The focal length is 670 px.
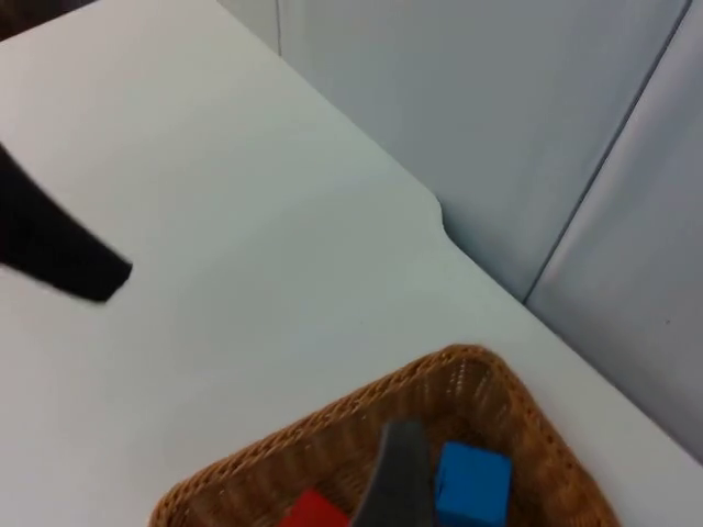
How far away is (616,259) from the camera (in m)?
0.54

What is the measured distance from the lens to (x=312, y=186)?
0.70 metres

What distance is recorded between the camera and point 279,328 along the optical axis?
606mm

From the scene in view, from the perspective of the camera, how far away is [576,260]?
0.58 m

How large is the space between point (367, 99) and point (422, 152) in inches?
3.35

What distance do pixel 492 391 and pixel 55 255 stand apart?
40.7 centimetres

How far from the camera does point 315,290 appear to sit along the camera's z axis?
630 millimetres

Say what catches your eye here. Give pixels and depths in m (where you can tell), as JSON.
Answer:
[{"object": "blue cube", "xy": [472, 483], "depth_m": 0.477}, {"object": "basket", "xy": [330, 423], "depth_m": 0.495}, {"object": "red cube", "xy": [312, 512]}]

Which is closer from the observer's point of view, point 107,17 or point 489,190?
point 489,190

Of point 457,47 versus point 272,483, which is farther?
point 457,47

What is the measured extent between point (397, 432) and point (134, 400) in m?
0.50

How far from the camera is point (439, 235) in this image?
671 millimetres

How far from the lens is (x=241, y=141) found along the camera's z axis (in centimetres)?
72.3

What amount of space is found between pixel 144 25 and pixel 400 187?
38.0 centimetres

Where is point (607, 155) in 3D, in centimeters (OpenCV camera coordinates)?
(18.8, -9.3, 49.2)

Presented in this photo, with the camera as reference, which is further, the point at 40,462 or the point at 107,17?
the point at 107,17

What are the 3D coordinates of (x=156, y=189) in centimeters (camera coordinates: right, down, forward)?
(-19.7, -9.5, 68.2)

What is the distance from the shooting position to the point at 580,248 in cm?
57.0
